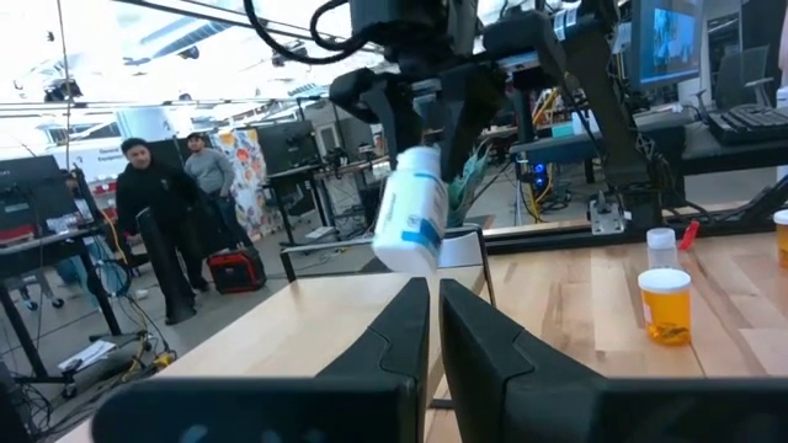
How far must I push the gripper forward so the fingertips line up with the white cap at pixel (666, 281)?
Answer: 20.9 centimetres
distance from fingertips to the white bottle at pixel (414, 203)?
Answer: 14.2 centimetres
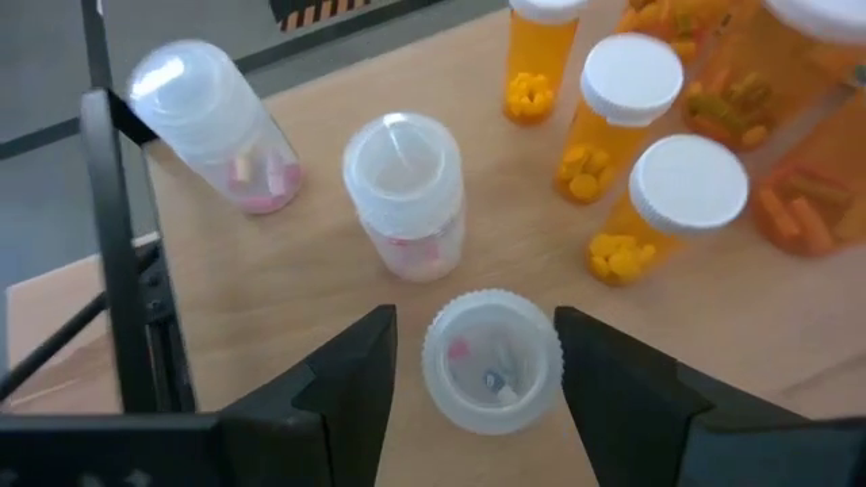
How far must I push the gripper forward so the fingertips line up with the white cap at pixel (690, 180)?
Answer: 1.0 centimetres
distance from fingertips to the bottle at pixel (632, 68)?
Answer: 8.0 centimetres
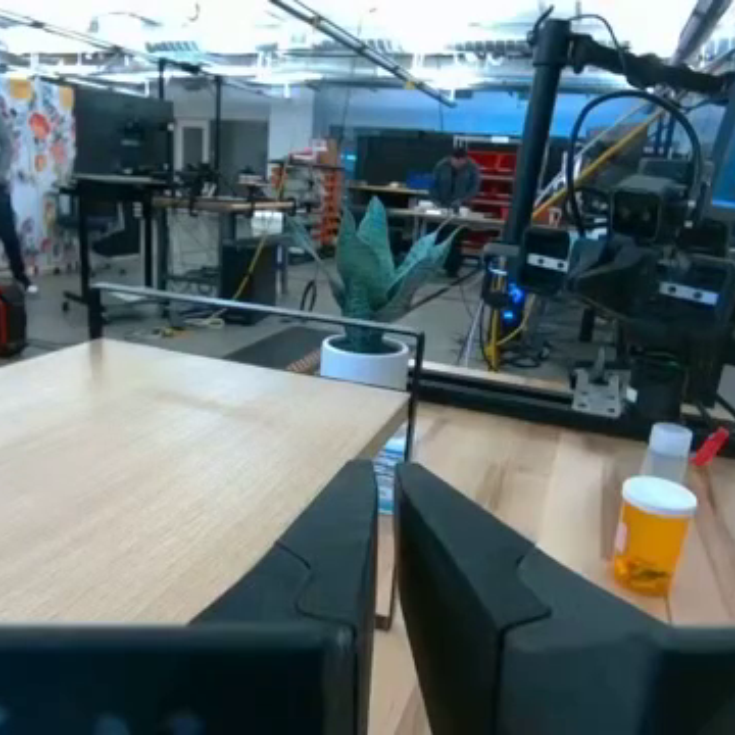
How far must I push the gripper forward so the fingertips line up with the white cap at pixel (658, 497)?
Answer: 23.4 centimetres
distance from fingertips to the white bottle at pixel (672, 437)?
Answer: 42.6 centimetres
